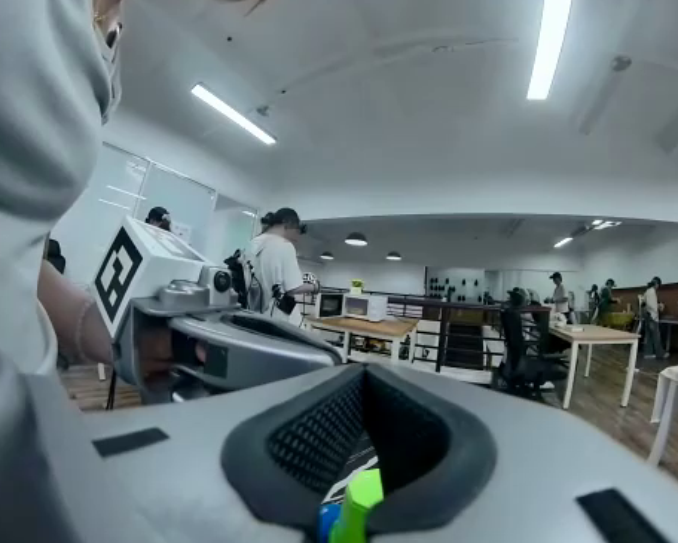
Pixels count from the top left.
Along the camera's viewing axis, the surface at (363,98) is 81.4 inches out.
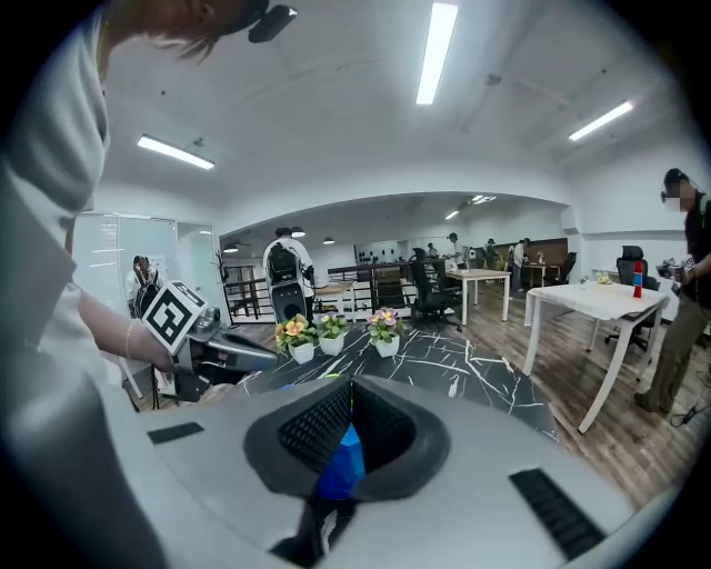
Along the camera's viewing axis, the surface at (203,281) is 116.0 inches out.
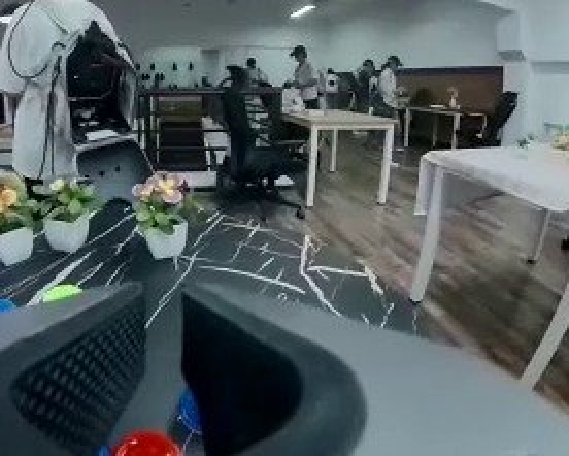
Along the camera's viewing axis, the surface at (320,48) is 183.2 inches out.
